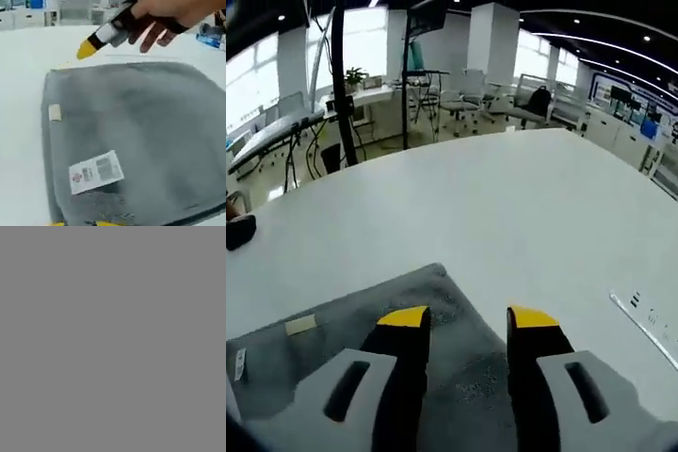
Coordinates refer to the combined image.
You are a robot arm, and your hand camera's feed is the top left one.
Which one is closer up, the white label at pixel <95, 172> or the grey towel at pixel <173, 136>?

The white label

